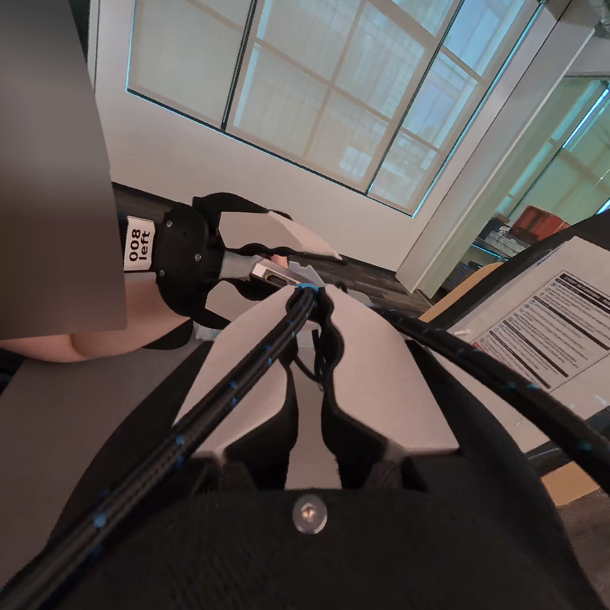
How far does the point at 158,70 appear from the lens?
227.0 cm

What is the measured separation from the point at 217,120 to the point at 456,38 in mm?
2231

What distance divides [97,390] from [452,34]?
12.033ft

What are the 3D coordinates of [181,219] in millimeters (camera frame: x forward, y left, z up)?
(230, 93, 64)

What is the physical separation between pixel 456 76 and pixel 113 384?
12.133ft

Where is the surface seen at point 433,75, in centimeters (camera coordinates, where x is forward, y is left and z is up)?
(273.9, -119.8, 212.9)

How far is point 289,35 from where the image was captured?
2.34 metres

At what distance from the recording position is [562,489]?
0.34 m

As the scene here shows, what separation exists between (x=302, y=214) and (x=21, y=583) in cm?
326.7

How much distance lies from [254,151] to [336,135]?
0.80m

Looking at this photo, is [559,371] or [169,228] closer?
[169,228]

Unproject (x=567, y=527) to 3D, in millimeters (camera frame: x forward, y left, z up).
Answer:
(1512, -1383, -1177)

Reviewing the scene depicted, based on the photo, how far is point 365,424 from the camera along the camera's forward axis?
0.07 metres

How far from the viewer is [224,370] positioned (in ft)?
0.28

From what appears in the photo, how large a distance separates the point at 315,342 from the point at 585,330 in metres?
0.39

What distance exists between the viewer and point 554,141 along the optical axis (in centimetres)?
341.7

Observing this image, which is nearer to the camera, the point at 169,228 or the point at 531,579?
the point at 531,579

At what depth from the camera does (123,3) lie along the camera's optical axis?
199.4 cm

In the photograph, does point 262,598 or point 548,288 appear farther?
point 548,288

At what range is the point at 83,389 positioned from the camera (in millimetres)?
395

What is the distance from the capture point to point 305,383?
1.862ft

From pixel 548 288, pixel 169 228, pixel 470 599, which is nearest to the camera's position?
pixel 470 599

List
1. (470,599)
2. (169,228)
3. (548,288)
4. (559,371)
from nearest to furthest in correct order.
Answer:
1. (470,599)
2. (169,228)
3. (559,371)
4. (548,288)
